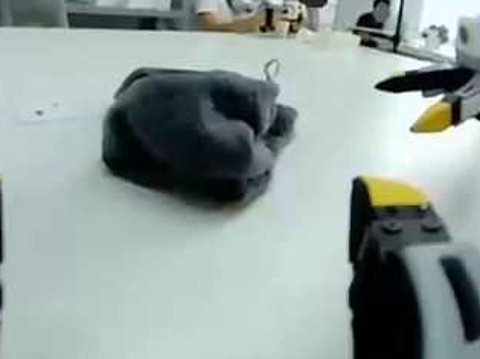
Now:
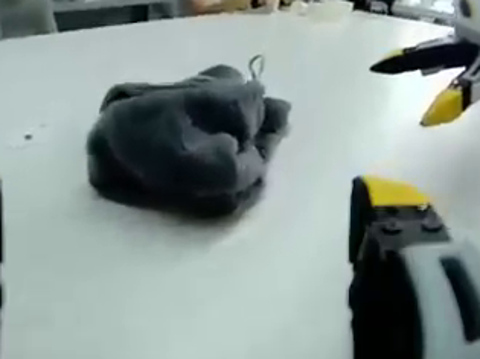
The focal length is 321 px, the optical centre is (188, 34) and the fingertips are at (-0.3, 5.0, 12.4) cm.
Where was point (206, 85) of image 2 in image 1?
[228, 75]
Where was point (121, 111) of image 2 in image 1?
[146, 87]
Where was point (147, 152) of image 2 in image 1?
[166, 128]
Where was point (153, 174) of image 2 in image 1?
[168, 150]
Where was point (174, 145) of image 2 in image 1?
[194, 122]
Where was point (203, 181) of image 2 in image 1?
[218, 161]
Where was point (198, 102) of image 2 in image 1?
[220, 87]
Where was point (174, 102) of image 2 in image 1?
[197, 85]
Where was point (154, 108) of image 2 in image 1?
[178, 88]
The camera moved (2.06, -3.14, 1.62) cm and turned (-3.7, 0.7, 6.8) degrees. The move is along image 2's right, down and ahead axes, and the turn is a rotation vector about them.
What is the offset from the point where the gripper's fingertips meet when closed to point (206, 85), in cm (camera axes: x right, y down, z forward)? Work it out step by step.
Match in image 1: (228, 75)
Lens distortion: small
Corrected for the turn = (228, 75) rotated by (3.7, -0.7, -6.8) degrees = (227, 49)
Shift in y = 49 − 85 = -36 px
Pixels from centre = 49 − 34 = 15 px
Depth = (focal length × move down − pixels from centre × move ahead) / shift = (321 × (-3.14) − 15 × 1.62) / (-36) = (-1007.94 − 24.3) / (-36) = -1032.24 / (-36) = 28.7 cm
Right of the camera = (x − centre x) × depth / focal length = (206 − 188) × 28.7 / 321 = 1.6 cm
Down from the camera = (y − centre y) × depth / focal length = (85 − 34) × 28.7 / 321 = 4.6 cm
Offset = (right, down, depth) − fingertips = (1.6, 4.6, 28.7) − (-0.3, 5.0, 12.4) = (1.9, -0.4, 16.3) cm
Is that point where the fingertips would close? no
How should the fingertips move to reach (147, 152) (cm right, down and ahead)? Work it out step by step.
Match in image 1: (166, 128)
Lens distortion: too large to triangulate
Estimated depth ≈ 24.1 cm
Right of the camera ≈ -3.3 cm
Down from the camera ≈ 9.4 cm
Offset = (right, down, depth) − fingertips = (-3.3, 9.4, 24.1) − (-0.3, 5.0, 12.4) = (-3.0, 4.4, 11.7) cm
Is that point where the fingertips would close? no
